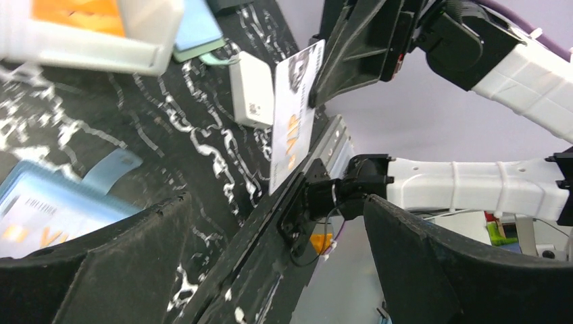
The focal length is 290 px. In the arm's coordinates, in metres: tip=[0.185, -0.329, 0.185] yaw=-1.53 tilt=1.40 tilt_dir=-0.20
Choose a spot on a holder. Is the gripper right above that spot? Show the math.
Holder: at (41, 210)
Spot straight below the gripper: (109, 232)
Offset right in the picture ≈ -0.054 m
Offset up in the picture ≈ 0.007 m
Picture right, in the arm's axes = (cos(yaw), sin(yaw)) = (cos(-1.53), sin(-1.53)) = (0.041, -0.999)
Picture up, in the arm's axes = (-sin(yaw), cos(yaw)) = (0.999, 0.041)
Move = offset right × picture right + offset up × picture up = -0.054 × (0.041, -0.999) + 0.007 × (0.999, 0.041) = (0.005, 0.054) m
Goal = tip + move = (0.185, -0.329) + (0.005, 0.054) = (0.190, -0.275) m
Distance to move = √(0.005² + 0.054²) = 0.054 m
Lined up (within 0.02 m)? 0.054 ≥ 0.02, so no
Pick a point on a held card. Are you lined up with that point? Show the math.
Held card: at (294, 115)
Spot straight below the gripper: (109, 232)
Offset right in the picture ≈ 0.009 m
Offset up in the picture ≈ 0.053 m
Picture right, in the arm's axes = (cos(yaw), sin(yaw)) = (cos(-1.53), sin(-1.53)) = (0.041, -0.999)
Picture up, in the arm's axes = (-sin(yaw), cos(yaw)) = (0.999, 0.041)
Move = offset right × picture right + offset up × picture up = 0.009 × (0.041, -0.999) + 0.053 × (0.999, 0.041) = (0.053, -0.007) m
Goal = tip + move = (0.185, -0.329) + (0.053, -0.007) = (0.238, -0.336) m
Distance to move = √(0.053² + (-0.007)²) = 0.053 m
Lined up (within 0.02 m)? 0.053 ≥ 0.02, so no
